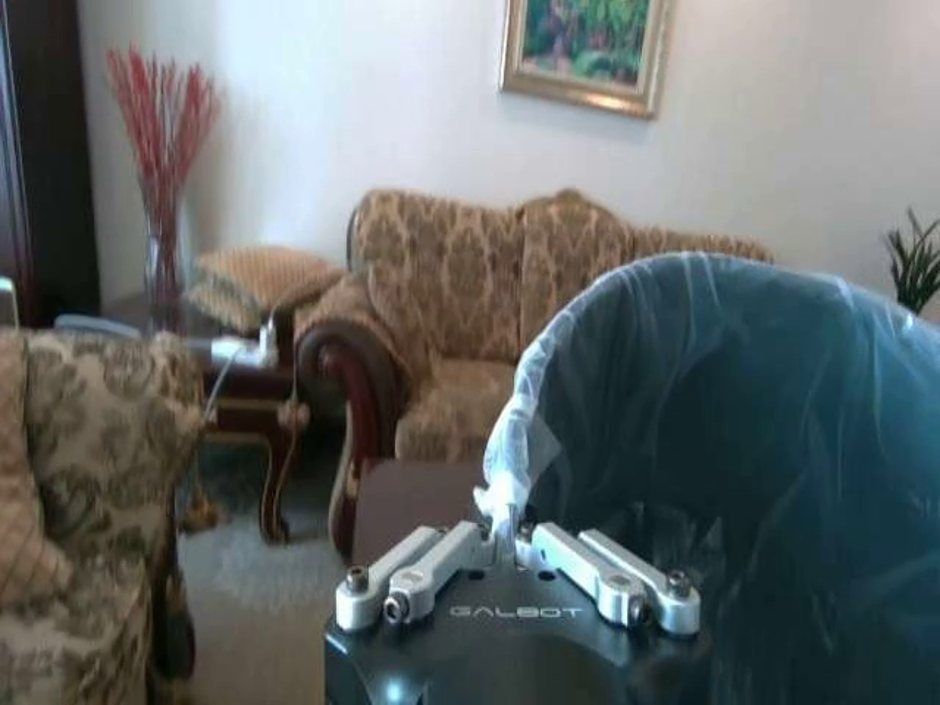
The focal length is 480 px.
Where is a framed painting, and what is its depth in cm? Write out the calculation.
Location: (585, 52)
Endpoints: (504, 45), (662, 59)
Size in the image = sqrt((662 - 504)**2 + (59 - 45)**2) = 159 px
Actual size ~ 80.1 cm
Depth = focal length * actual size / size in the image = 480 * 80.1 / 159 = 241.8 cm
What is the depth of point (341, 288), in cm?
183.9
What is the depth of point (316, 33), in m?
2.135
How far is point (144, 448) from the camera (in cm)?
93.5
